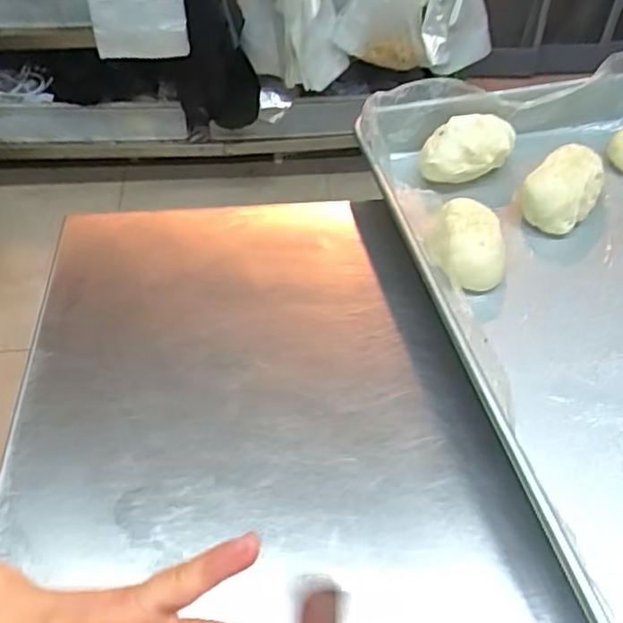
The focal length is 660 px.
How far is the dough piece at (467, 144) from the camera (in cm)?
60.5
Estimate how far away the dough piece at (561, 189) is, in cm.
57.7
